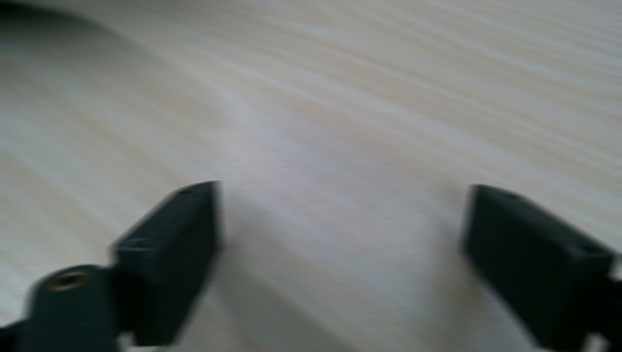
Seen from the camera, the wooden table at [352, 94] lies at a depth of 5.4 in.
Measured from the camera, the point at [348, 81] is 5.5 in away.
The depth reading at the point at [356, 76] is 5.6 in.
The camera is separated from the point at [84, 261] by 4.1 in.
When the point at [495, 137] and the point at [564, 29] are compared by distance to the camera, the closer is the point at [495, 137].
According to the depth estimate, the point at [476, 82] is 5.5 in from the camera.
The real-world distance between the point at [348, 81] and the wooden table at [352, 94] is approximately 0.3 in.
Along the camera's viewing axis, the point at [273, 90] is 5.4 in out.
